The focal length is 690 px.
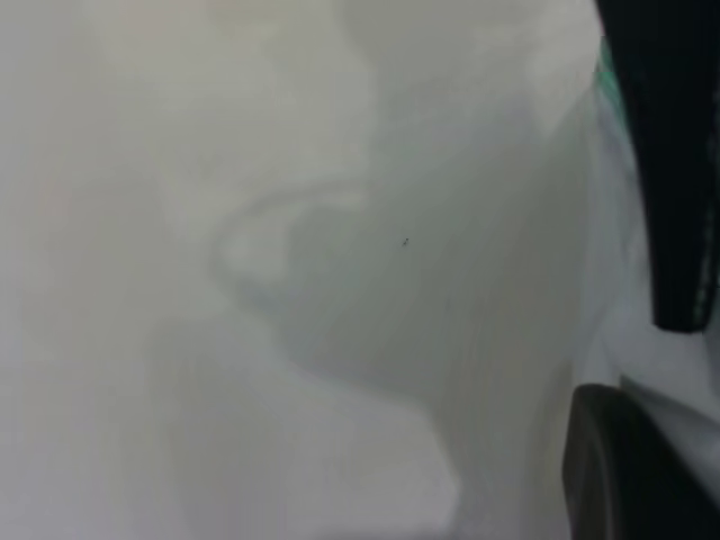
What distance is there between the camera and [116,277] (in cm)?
28.5

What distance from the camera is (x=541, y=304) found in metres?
0.270

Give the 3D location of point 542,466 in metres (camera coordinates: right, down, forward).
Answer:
(0.062, 0.066, 0.244)

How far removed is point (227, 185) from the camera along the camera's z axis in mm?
300

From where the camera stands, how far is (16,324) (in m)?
0.278

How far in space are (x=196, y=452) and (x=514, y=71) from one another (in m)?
0.214

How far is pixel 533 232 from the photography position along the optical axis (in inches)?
11.15

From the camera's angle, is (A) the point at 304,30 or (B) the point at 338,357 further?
(A) the point at 304,30

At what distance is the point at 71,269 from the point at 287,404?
0.358ft

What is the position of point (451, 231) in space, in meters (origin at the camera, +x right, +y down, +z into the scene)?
(0.035, -0.020, 0.286)

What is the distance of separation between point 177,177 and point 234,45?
0.075 meters

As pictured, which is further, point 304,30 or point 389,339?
point 304,30

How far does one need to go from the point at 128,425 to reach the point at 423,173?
0.156 metres

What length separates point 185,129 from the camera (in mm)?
313

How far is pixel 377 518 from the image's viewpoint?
24.2 cm

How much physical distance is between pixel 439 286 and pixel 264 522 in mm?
110

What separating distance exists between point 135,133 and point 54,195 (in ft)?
0.146

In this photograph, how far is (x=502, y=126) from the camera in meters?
0.304

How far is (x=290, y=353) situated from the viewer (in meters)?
0.268

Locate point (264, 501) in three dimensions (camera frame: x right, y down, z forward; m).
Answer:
(-0.037, 0.079, 0.247)
